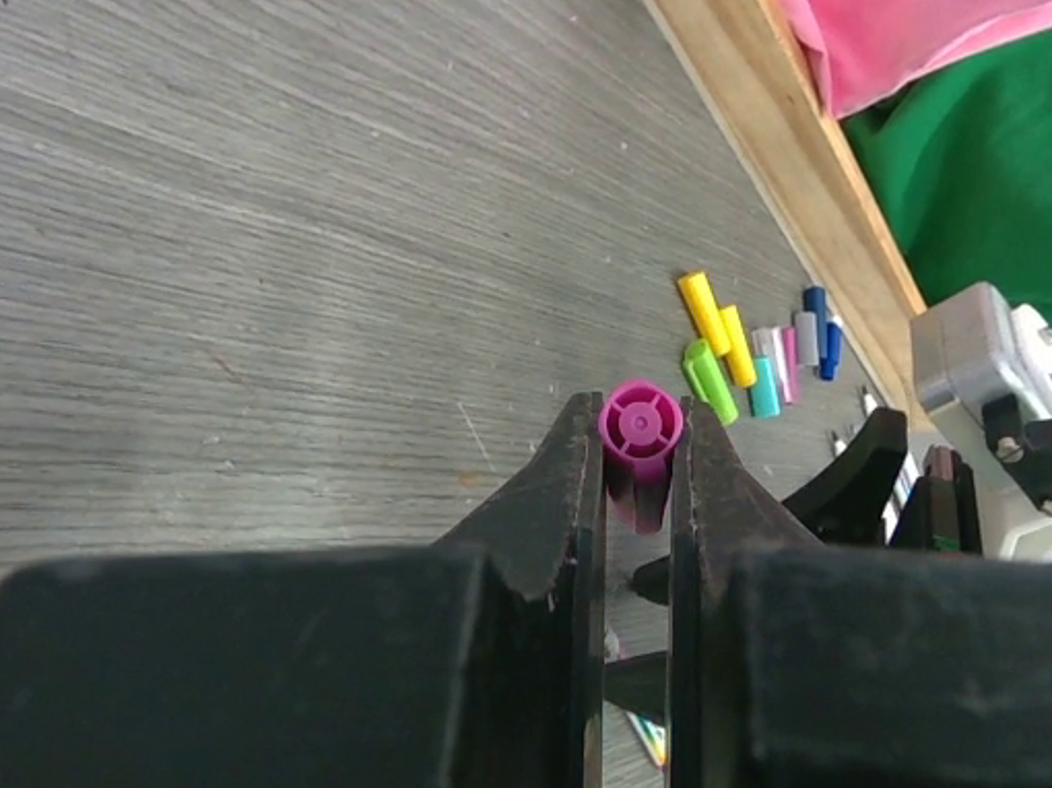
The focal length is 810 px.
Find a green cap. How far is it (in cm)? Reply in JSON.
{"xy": [700, 366], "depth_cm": 35.5}
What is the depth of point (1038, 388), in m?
0.181
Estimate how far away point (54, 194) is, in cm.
16.4
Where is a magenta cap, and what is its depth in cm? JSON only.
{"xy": [640, 421], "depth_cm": 11.9}
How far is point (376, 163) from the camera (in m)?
0.233
